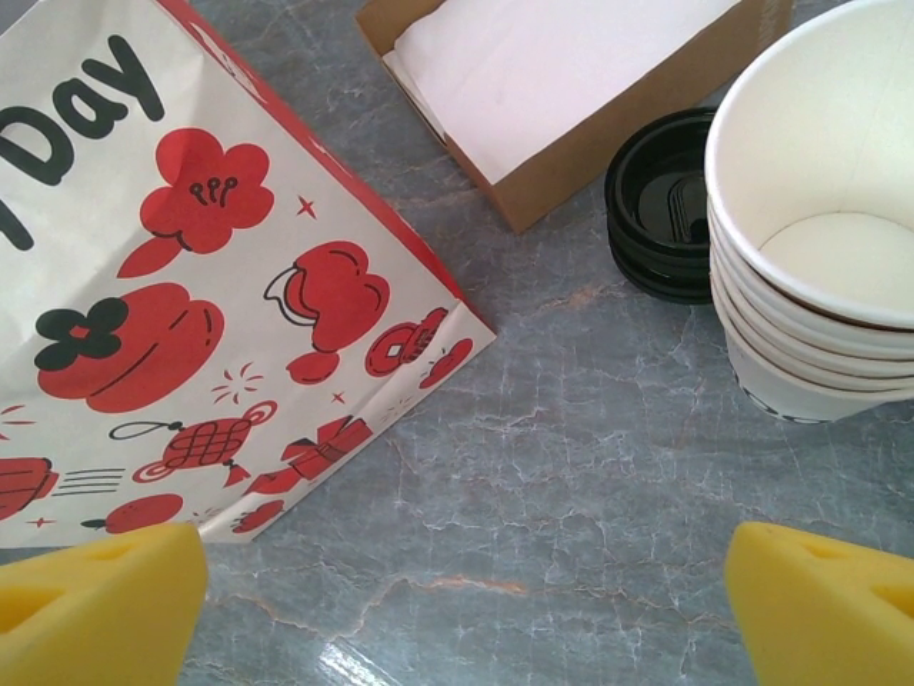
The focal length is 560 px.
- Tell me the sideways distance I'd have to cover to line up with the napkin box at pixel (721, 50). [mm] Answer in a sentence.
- I need to move sideways to line up with the napkin box, and the move is 148 millimeters right.
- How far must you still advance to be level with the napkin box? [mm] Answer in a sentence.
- The approach depth from the fingertips to the napkin box is about 287 millimeters.
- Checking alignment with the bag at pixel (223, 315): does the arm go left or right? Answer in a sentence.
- To reach the bag, the hand has to go left.
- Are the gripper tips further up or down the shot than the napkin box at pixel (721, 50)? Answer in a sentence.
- In the shot, the gripper tips appear further down.
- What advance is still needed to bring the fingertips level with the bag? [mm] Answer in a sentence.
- For the fingertips to be even with the bag, the arm must advance 119 millimeters.
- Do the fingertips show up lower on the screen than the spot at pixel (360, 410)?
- Yes.
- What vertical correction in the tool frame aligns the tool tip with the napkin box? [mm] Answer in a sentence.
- To line the gripper up with the napkin box in its own frame, it must move 82 millimeters up.
